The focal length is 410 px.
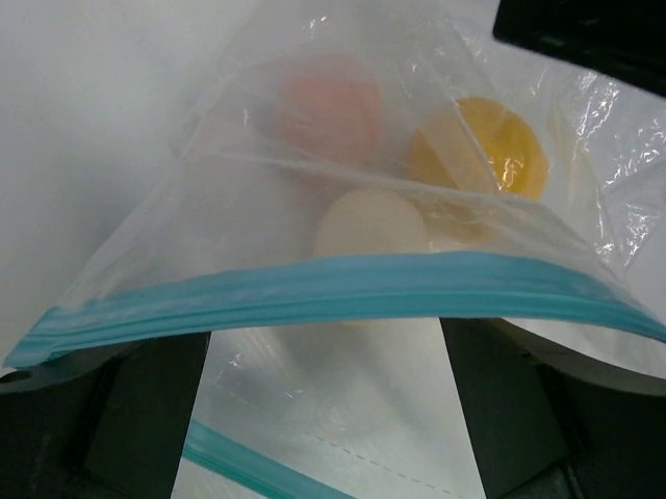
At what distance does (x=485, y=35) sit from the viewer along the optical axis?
24.4 cm

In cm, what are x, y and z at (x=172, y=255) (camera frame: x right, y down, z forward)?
(-6.7, 0.1, 16.8)

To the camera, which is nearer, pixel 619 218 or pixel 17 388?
pixel 17 388

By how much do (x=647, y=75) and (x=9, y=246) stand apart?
0.21 meters

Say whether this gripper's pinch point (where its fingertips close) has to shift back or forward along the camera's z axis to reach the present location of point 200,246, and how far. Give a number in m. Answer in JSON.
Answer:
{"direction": "forward", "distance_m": 0.022}

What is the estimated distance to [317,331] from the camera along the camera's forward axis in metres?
0.19

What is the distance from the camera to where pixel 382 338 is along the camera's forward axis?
197mm

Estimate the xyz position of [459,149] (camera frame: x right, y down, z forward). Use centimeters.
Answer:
(6.7, -5.6, 21.6)

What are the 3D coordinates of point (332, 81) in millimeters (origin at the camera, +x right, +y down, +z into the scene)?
(-1, -87, 204)

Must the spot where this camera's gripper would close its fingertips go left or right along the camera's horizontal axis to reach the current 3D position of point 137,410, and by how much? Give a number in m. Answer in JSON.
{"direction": "left", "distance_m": 0.043}

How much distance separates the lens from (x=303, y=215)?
0.18 meters

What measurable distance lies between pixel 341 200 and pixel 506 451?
0.407ft

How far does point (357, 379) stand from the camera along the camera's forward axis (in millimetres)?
191

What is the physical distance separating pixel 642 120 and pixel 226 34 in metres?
0.27

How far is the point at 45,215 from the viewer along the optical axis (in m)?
0.16

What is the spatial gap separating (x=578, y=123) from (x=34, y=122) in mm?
298

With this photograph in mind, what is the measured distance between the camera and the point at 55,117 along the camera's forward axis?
6.56 inches

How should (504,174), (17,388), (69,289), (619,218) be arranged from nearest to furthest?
(17,388)
(69,289)
(504,174)
(619,218)

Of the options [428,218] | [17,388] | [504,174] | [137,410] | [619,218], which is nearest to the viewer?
[17,388]

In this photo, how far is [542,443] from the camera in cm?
8.0

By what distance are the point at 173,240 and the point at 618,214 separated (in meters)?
0.27

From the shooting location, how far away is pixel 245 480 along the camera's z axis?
171 mm

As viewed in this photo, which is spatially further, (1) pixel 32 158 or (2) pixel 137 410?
(1) pixel 32 158

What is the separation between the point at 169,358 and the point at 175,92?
12.8cm

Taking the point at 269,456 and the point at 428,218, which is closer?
the point at 269,456

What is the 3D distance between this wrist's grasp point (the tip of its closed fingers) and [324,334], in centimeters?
4.4

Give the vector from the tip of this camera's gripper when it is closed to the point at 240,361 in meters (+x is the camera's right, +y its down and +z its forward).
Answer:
(-0.039, 0.028, 0.027)
